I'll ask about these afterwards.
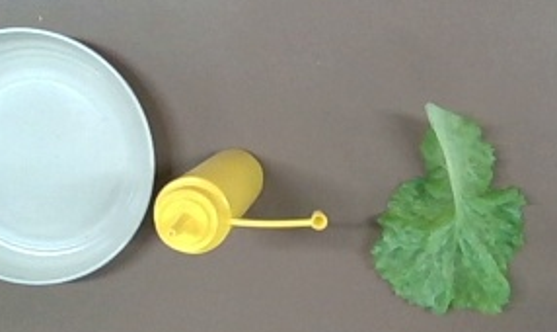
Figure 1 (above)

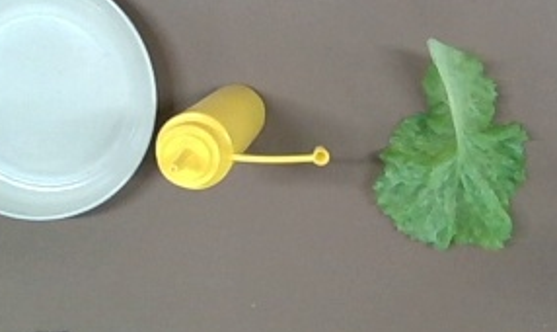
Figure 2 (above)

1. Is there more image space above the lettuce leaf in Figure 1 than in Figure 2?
yes
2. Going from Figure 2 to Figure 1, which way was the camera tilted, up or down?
up
